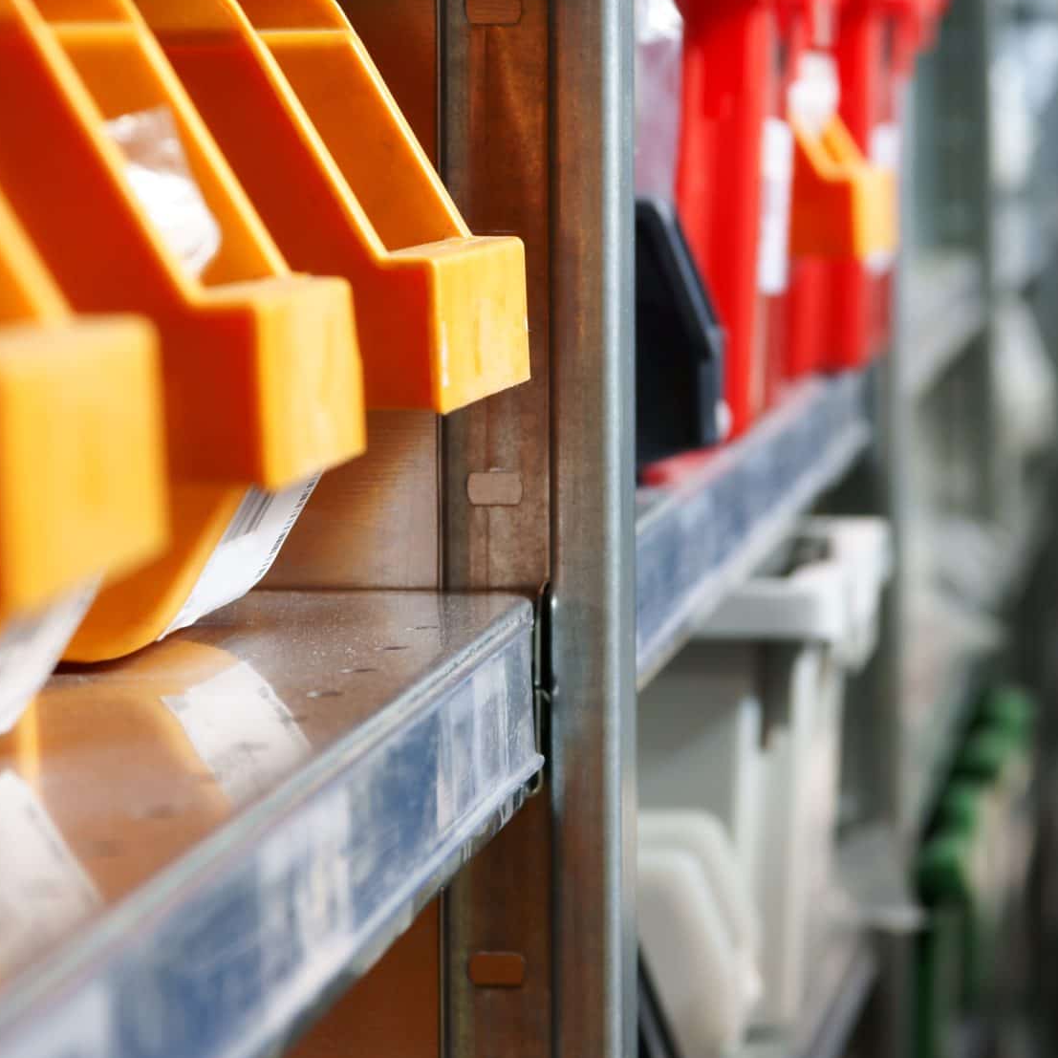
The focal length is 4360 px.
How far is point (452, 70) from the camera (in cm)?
147.7
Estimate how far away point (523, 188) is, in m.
1.478
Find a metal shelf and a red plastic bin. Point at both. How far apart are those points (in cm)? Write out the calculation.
Metal shelf: pixel (736, 510), depth ≈ 178.8 cm
Red plastic bin: pixel (739, 128), depth ≈ 186.8 cm
Gap in the image plane ≈ 15.9 cm
Depth gap = 186.8 - 178.8 = 8.0 cm
Distance = sqrt(gap in the image plane^2 + depth gap^2) = sqrt(15.9^2 + 8.0^2) = 17.8 cm
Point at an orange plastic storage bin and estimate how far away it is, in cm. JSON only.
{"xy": [118, 255], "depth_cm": 122.6}
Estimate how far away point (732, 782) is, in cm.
196.8
